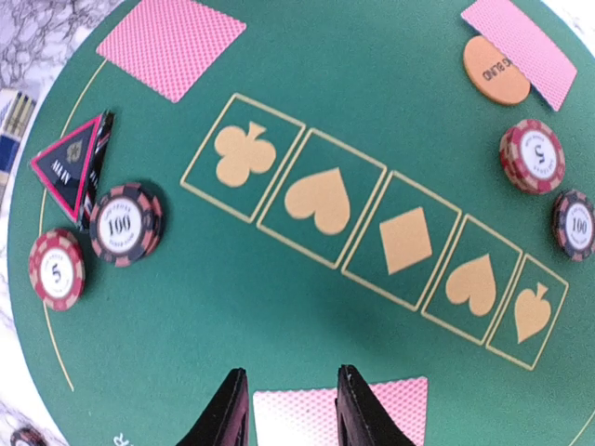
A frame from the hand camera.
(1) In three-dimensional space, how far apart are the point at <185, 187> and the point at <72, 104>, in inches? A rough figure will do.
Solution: 4 inches
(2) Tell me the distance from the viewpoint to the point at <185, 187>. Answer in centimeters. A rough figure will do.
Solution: 16 centimeters
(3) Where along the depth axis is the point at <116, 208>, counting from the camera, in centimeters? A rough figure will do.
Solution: 15 centimeters
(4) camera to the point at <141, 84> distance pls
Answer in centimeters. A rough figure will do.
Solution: 16 centimeters
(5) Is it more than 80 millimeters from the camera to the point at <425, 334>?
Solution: Yes
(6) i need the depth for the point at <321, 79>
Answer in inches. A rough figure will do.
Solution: 6 inches
